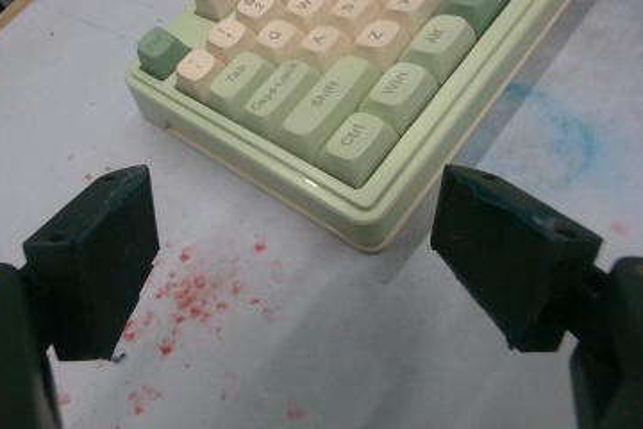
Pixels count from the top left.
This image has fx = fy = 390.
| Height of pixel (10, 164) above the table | 0.0 centimetres |
